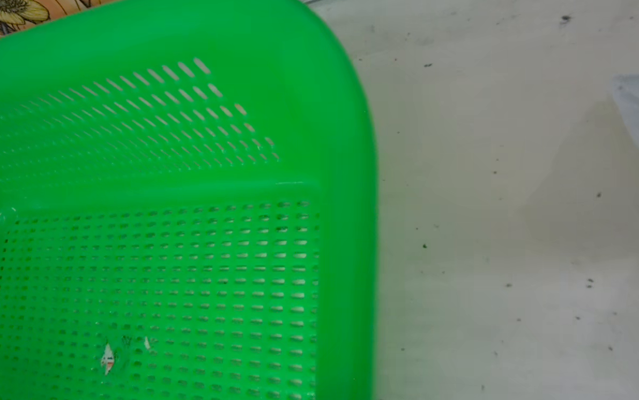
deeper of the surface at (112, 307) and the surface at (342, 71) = The surface at (112, 307)
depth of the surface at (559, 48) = 6.5 inches
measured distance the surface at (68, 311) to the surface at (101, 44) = 7.5 inches
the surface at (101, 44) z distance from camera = 5.5 inches
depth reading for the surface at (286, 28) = 4.2 inches
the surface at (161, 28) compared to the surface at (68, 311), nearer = The surface at (161, 28)
